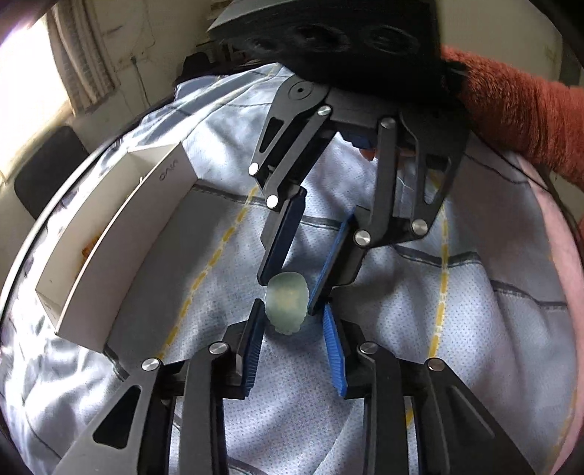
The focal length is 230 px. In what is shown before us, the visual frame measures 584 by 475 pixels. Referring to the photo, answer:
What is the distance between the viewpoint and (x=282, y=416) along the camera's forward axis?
0.294 ft

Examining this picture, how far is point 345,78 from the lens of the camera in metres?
0.09

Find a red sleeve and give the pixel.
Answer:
[522, 106]

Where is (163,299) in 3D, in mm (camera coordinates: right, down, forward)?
(-89, 42, 135)

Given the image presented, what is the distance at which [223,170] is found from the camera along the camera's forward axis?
0.21 meters

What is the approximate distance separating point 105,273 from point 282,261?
12.7cm

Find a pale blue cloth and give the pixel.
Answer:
[478,329]

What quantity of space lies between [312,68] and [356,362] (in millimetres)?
132

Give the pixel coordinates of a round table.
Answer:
(560, 255)

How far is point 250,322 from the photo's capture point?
0.10m

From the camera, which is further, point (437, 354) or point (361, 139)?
point (361, 139)

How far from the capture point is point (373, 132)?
0.11 m

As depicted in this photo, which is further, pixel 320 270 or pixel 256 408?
pixel 320 270

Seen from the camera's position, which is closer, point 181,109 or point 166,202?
point 166,202

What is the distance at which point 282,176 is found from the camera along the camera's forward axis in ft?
0.42

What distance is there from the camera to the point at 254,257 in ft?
0.49

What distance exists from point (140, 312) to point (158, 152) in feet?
0.49

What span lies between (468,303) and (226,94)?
45.6 centimetres

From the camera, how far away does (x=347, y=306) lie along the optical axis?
0.403 feet

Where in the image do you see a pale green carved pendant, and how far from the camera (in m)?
[286, 305], 0.124 m

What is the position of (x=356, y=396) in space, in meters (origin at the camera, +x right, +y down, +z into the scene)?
(0.022, 0.055, 0.063)
